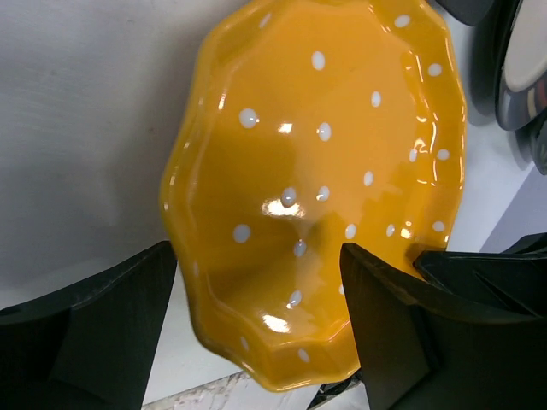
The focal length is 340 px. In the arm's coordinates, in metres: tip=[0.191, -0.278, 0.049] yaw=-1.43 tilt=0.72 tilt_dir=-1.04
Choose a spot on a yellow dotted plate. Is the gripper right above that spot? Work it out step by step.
Yellow dotted plate: at (321, 138)
Spot straight below the gripper: (253, 244)
Error right in the picture ≈ 0.049 m
Error up in the picture ≈ 0.034 m
Picture right, in the arm's axes = (cos(yaw), sin(yaw)) = (cos(-1.43), sin(-1.43)) = (0.140, -0.990)
Picture up, in the arm's axes = (-sin(yaw), cos(yaw)) = (0.990, 0.140)
Move = error right × picture right + error up × picture up = 0.049 × (0.140, -0.990) + 0.034 × (0.990, 0.140) = (0.041, -0.044) m
New position = tip + move = (0.191, -0.278) + (0.041, -0.044) = (0.232, -0.322) m
Length of the move = √(0.041² + (-0.044)²) = 0.060 m
Lined up (within 0.02 m)? 0.060 ≥ 0.02, so no
